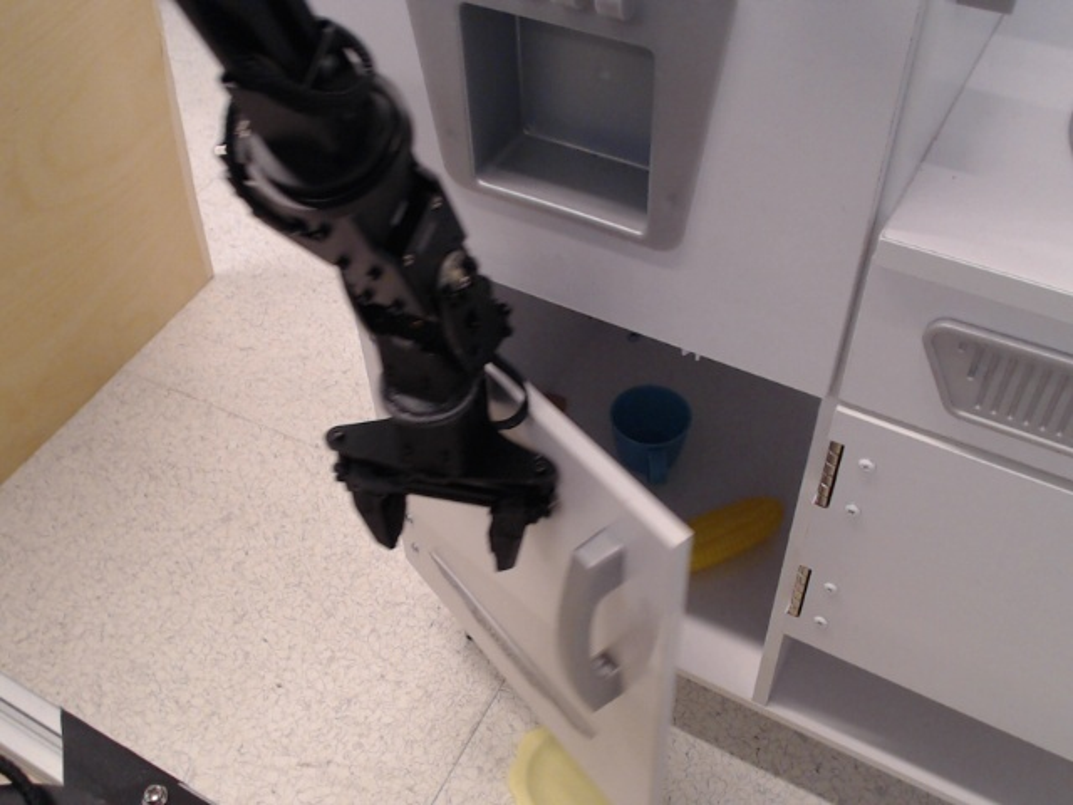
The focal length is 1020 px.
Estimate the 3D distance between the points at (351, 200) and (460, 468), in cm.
17.5
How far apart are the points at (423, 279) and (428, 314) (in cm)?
1.8
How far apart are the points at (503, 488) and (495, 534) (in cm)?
2.1
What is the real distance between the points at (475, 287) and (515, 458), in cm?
10.1
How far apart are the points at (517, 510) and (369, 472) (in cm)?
7.0
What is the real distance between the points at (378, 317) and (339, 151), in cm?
13.4
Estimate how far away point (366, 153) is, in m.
0.28
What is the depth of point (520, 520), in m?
0.45
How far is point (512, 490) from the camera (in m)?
0.45
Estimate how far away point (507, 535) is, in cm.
45.6
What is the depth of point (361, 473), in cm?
45.7
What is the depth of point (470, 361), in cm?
38.5
